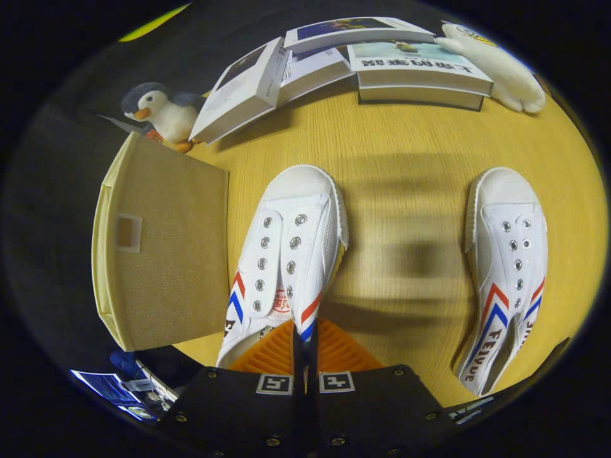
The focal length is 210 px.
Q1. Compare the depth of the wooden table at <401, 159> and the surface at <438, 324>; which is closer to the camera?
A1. The surface at <438, 324>

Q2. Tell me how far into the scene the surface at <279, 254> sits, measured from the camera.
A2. 145 mm

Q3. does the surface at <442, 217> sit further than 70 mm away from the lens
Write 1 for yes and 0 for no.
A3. 1

